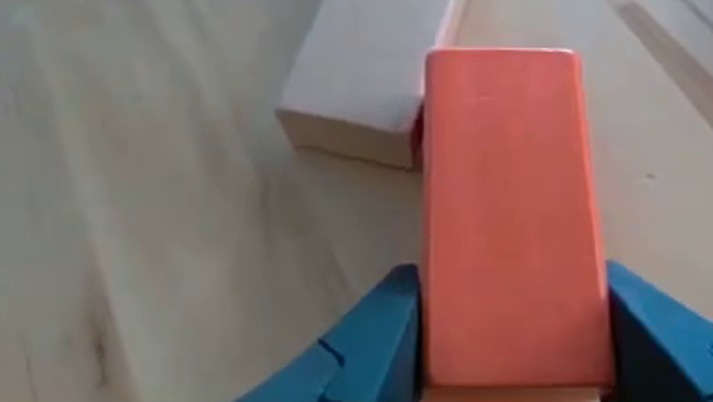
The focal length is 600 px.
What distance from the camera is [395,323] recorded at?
0.082 m

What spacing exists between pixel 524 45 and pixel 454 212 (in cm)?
7.1

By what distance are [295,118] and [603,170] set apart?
70 mm

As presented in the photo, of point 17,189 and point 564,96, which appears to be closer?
point 564,96

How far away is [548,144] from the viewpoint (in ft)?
0.331

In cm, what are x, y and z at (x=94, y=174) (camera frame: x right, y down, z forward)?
(-5.8, -0.6, 14.5)

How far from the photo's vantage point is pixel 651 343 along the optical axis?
71 mm

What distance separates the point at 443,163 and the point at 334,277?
0.128ft

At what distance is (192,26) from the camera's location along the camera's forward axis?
6.35 inches

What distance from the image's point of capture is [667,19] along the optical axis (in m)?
0.147

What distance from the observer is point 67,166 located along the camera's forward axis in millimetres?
147

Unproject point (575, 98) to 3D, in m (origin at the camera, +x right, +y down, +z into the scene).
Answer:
(0.040, -0.019, 0.104)

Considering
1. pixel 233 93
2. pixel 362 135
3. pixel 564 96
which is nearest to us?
pixel 564 96

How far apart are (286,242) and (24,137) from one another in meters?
0.069

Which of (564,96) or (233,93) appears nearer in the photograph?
(564,96)

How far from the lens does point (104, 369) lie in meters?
0.125

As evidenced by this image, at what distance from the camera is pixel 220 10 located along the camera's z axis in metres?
0.163
